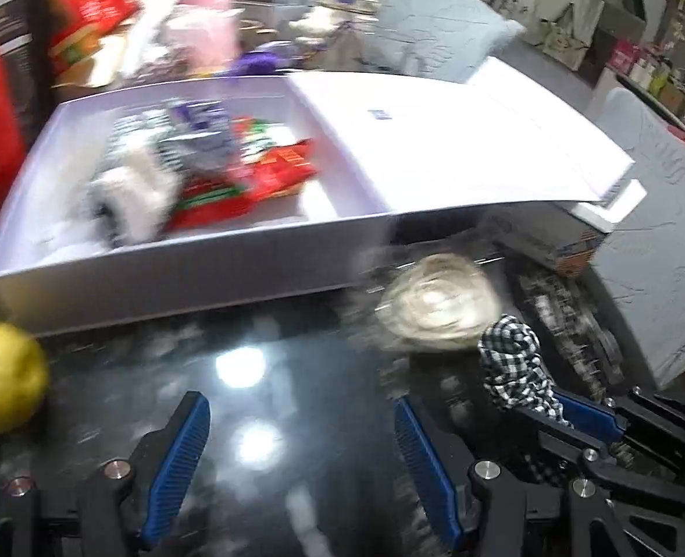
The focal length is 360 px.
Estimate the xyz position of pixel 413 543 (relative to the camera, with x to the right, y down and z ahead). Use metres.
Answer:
(0.039, 0.126, 0.136)

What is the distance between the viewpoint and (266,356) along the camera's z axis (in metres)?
0.184

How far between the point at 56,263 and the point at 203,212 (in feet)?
0.371

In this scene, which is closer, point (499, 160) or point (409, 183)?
point (409, 183)

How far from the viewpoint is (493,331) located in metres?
0.151

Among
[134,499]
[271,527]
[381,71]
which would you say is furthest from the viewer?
[381,71]

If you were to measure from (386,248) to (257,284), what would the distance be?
0.076 meters

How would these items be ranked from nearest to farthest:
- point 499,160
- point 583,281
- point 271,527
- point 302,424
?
1. point 271,527
2. point 302,424
3. point 499,160
4. point 583,281

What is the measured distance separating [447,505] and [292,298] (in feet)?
0.525

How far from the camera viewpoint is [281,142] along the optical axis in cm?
31.9

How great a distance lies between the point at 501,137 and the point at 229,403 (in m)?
0.302

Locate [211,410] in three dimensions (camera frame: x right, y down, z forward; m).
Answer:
(-0.063, 0.065, 0.158)

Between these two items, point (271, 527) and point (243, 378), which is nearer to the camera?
point (271, 527)

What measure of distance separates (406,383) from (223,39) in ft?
1.215

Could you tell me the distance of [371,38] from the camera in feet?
1.067

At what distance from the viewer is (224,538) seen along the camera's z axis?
12.0 cm

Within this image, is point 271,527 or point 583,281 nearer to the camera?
point 271,527

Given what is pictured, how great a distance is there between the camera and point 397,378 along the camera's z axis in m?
0.194

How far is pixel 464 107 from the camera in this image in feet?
1.026

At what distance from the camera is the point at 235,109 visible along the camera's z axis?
1.020 feet

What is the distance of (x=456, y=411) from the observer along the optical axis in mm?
188

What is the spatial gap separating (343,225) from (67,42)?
1.024 feet

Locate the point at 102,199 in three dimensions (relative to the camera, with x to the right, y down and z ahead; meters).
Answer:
(-0.147, -0.052, 0.182)
